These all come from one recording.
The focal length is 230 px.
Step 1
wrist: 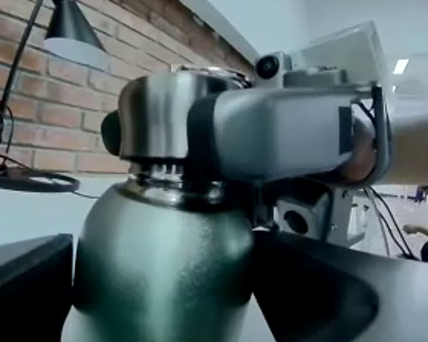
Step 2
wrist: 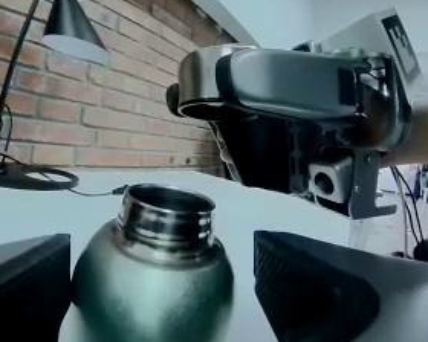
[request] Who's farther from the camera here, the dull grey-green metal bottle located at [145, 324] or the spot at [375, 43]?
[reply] the spot at [375, 43]
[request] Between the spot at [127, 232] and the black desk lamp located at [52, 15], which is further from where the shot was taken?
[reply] the black desk lamp located at [52, 15]
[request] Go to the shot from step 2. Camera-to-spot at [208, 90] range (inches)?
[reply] 3.9 in
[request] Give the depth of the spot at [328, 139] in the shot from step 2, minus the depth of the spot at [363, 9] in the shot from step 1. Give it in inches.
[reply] -77.8 in
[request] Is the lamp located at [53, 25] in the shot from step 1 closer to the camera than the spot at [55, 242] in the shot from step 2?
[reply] no
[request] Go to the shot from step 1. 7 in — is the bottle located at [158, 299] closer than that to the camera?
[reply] yes
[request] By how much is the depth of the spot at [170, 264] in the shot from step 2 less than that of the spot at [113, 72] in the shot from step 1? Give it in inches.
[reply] 20.3 in
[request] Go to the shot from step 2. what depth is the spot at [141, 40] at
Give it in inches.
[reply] 25.3 in
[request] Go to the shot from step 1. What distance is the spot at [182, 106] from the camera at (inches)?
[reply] 2.5 in
